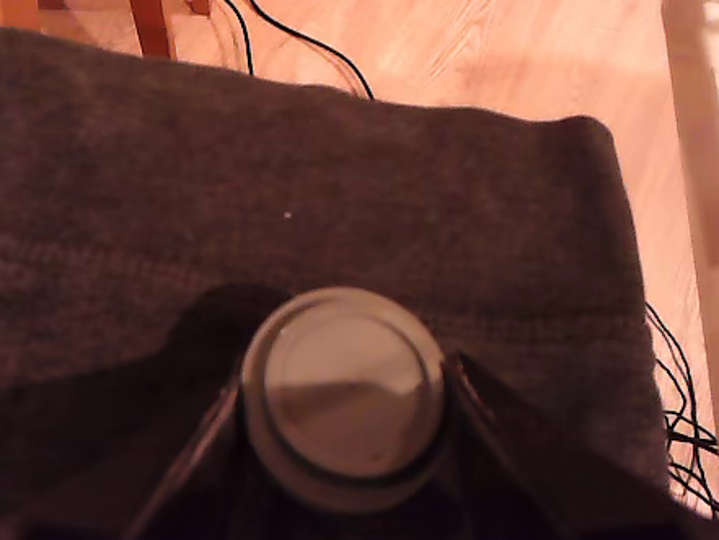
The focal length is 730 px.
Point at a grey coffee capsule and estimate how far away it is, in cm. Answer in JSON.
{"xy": [344, 397], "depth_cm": 11.4}
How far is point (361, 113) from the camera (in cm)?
19.4
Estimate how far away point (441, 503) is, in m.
0.14
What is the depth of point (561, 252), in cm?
17.6
